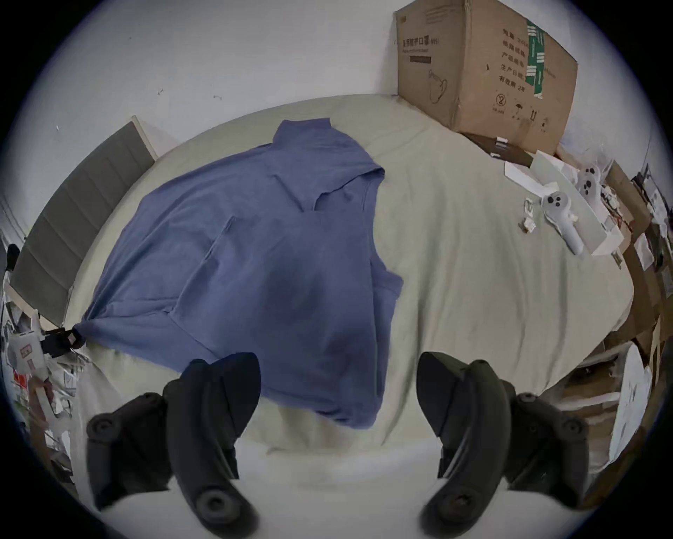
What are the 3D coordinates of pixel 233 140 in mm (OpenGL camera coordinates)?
(-333, 420, -503)

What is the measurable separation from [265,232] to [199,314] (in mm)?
137

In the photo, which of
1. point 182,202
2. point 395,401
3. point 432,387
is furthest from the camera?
point 182,202

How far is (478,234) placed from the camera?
0.684ft

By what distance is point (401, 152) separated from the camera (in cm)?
32.7

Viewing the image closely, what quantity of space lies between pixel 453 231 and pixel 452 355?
146mm

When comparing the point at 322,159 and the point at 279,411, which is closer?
the point at 279,411

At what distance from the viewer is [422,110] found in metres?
0.533

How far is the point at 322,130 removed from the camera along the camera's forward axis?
404mm

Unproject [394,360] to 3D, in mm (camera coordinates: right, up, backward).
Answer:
(48, -74, -149)

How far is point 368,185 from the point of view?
269 millimetres

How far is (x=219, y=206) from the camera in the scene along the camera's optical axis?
0.282m

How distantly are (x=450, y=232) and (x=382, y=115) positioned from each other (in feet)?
1.652

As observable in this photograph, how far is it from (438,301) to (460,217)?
0.134m

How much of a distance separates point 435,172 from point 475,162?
136mm

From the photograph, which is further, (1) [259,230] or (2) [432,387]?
(1) [259,230]

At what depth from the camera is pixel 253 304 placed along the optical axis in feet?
0.674

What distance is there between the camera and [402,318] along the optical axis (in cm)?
16.8

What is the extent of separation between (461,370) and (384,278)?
0.122m

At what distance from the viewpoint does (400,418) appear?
123 millimetres

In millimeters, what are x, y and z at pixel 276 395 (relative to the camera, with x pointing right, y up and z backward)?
(-50, -104, -139)

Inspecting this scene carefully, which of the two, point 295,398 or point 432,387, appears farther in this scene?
point 295,398

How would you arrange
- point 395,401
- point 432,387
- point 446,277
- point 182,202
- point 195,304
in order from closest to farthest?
point 432,387
point 395,401
point 446,277
point 195,304
point 182,202
